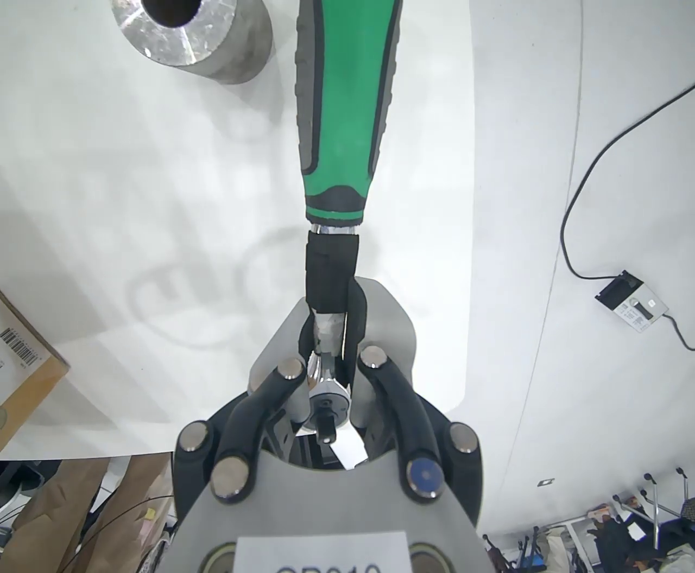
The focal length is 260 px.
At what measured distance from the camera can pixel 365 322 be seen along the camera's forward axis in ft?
0.307

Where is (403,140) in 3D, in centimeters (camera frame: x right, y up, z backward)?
(3.3, 7.4, -12.8)

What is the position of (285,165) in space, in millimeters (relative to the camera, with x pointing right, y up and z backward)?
(-28, 64, -135)

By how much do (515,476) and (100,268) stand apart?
2.148 metres

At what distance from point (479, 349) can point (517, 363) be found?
19.3cm

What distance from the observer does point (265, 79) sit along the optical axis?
113mm

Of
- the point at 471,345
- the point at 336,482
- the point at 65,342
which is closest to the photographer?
the point at 336,482

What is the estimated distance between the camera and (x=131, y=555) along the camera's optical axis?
688 mm

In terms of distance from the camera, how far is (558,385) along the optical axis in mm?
1071

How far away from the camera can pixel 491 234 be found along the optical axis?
0.723m

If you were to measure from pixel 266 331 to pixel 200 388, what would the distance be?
0.100 metres

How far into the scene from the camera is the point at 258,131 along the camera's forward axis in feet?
0.411

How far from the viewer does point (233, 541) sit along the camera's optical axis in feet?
0.156

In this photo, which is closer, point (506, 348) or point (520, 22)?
point (520, 22)

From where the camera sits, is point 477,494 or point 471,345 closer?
point 477,494

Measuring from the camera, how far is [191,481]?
0.199 ft

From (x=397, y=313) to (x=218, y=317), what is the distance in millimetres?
147

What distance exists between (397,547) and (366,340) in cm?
5.3

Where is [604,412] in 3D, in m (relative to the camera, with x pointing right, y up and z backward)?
(1.326, -0.604, -1.198)

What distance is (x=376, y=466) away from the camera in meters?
0.060

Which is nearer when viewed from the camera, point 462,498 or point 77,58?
point 462,498

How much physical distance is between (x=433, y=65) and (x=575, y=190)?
0.825 meters

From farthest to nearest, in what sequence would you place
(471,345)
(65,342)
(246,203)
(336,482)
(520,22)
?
(471,345), (520,22), (65,342), (246,203), (336,482)
